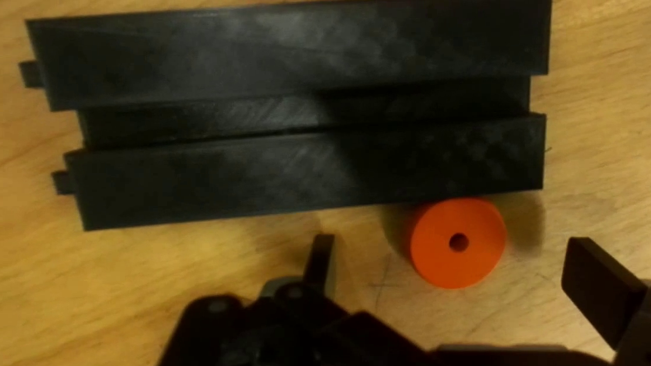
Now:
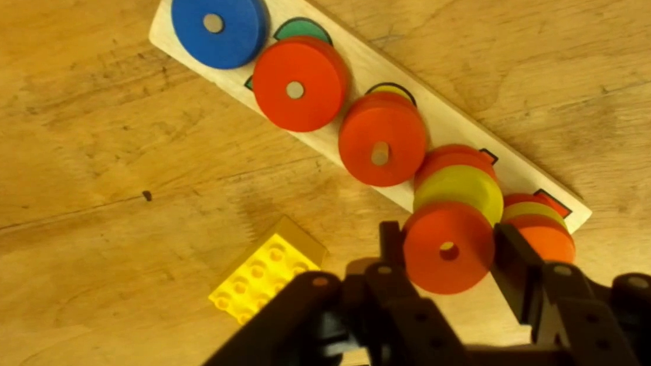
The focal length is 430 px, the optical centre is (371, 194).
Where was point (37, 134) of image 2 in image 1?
out of view
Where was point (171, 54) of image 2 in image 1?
out of view
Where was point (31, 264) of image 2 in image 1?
out of view
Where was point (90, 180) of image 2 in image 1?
out of view
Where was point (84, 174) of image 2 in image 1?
out of view
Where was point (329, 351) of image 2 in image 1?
on the gripper
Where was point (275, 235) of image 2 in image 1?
out of view
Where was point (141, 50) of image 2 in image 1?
out of view
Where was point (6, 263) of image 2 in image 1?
out of view
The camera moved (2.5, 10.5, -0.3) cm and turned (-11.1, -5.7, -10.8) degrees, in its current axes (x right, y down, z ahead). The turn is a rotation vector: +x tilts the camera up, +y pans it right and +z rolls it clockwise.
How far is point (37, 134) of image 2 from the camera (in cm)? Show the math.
Same point in image 1: out of view, so can't triangulate
Depth ≈ 22.3 cm
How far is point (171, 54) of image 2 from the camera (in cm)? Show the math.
Same point in image 1: out of view, so can't triangulate
Depth ≈ 19.0 cm
